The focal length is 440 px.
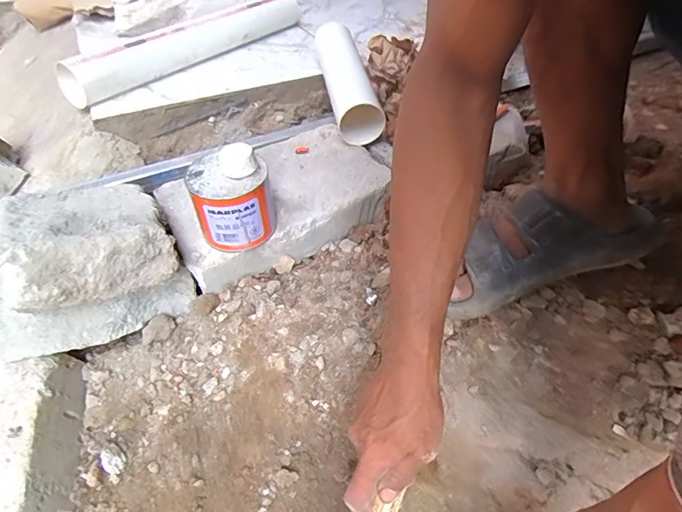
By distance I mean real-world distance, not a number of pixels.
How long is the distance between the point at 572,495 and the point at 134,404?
0.477 meters

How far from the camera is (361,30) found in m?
1.061

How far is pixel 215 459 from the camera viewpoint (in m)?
0.471

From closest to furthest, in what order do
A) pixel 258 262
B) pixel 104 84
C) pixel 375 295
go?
pixel 375 295, pixel 258 262, pixel 104 84

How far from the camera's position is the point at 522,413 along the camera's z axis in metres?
0.449

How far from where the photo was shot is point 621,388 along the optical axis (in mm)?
423

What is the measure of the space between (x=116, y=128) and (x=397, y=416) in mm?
695

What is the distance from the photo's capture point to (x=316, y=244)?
2.119 feet

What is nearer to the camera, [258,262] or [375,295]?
[375,295]

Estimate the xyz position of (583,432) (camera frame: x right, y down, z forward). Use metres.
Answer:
(0.231, 0.168, 0.419)

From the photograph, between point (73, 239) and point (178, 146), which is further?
point (178, 146)

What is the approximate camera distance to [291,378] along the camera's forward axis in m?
0.500

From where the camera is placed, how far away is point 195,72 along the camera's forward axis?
2.928ft

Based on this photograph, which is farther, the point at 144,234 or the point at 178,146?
the point at 178,146

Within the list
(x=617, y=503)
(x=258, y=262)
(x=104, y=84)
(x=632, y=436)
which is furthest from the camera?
(x=104, y=84)

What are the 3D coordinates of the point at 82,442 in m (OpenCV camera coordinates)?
(-0.294, 0.212, 0.509)

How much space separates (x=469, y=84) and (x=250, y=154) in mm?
294

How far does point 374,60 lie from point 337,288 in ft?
1.429

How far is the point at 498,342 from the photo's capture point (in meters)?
0.473

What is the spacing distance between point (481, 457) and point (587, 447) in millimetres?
101

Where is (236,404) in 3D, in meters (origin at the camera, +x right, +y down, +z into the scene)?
(-0.116, 0.163, 0.491)

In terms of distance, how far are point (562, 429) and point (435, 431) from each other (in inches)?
6.47

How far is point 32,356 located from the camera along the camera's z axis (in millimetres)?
514
